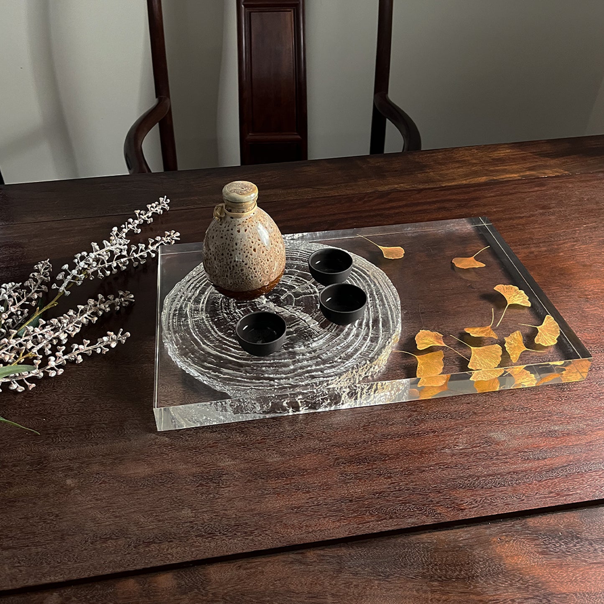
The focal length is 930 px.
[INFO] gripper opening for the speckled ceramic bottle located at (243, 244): 8.4 centimeters
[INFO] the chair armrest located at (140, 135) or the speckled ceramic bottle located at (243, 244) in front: the speckled ceramic bottle
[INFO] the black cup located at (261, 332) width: 4.8 centimeters
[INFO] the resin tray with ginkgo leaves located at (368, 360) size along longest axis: 43.5 centimeters
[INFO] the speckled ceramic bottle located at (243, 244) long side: 12.6 centimeters
